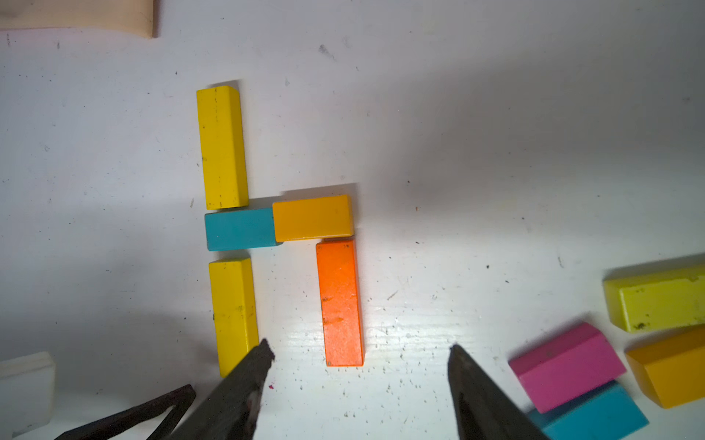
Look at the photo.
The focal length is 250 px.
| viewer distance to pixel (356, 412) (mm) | 200 |
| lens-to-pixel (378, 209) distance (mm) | 191 |
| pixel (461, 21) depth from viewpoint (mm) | 177 |
